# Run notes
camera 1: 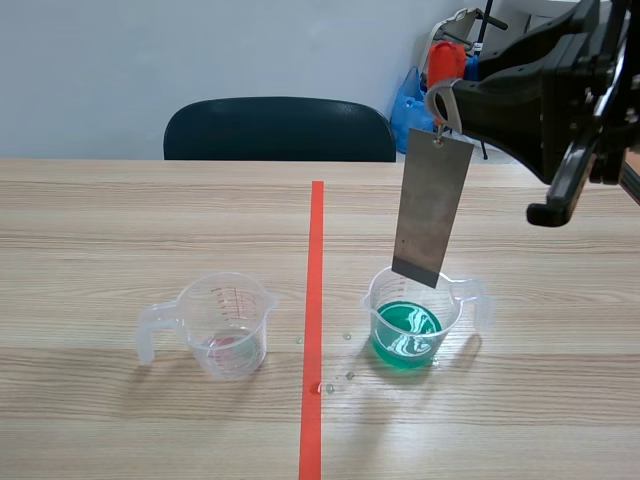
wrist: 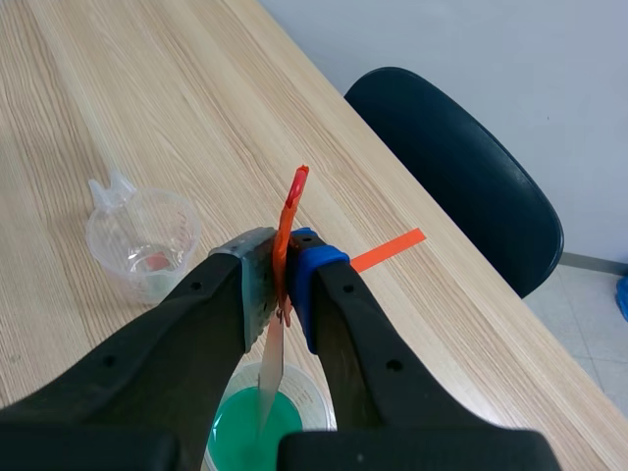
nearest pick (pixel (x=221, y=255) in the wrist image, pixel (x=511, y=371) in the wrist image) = Pixel (x=221, y=255) in the wrist image.
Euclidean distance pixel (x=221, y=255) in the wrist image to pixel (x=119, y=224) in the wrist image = 36.7 cm.
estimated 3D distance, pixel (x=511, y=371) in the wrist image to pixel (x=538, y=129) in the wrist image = 83.9 cm.
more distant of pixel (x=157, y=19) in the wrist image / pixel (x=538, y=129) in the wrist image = Pixel (x=538, y=129) in the wrist image.
